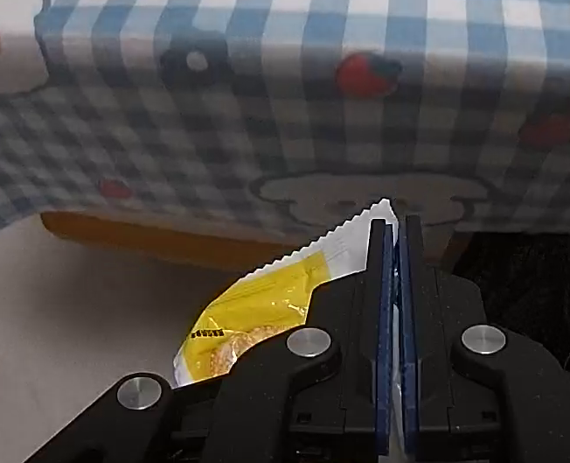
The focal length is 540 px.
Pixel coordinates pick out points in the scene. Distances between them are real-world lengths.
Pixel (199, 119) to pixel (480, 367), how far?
7.3 inches.

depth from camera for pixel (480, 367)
2.9 inches.

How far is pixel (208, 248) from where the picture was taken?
19.4 inches.

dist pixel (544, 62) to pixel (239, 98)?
4.7 inches.

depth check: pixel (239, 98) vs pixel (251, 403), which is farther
Pixel (239, 98).

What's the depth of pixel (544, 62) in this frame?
6.6 inches.

